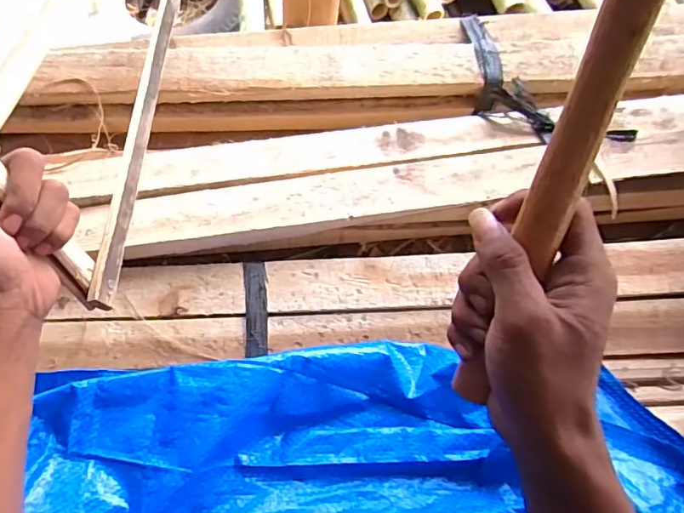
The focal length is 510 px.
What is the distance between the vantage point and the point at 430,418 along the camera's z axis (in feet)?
1.444

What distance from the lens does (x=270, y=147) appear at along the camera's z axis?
0.527 metres

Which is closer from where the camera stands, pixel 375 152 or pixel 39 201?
pixel 39 201

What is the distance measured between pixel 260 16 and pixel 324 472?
1179 mm

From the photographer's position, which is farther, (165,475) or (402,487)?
(402,487)

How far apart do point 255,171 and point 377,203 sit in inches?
4.90

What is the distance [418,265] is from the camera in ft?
1.691

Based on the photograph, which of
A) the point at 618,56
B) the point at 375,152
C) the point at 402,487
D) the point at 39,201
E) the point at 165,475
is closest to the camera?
the point at 618,56

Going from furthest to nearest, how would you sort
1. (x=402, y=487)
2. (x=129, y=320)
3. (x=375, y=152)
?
1. (x=375, y=152)
2. (x=129, y=320)
3. (x=402, y=487)

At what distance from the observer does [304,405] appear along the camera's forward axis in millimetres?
424

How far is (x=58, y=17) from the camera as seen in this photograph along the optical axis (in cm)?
141.0

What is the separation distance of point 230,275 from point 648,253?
38.9cm

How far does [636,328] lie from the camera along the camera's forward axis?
1.700 ft

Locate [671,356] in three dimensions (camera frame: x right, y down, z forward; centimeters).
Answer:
(27.9, 8.7, 50.8)

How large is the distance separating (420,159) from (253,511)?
0.354 meters

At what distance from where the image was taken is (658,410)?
50.3 cm

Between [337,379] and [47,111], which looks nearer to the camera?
[337,379]

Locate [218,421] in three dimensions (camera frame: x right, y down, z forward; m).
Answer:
(-0.096, 0.127, 0.382)

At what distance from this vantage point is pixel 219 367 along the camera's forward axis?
0.399m

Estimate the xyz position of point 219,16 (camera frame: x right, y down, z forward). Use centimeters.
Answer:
(-35.1, -68.3, 140.0)

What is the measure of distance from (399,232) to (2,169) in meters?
0.394

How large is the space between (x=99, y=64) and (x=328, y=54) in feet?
0.823

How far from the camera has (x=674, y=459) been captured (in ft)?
1.233
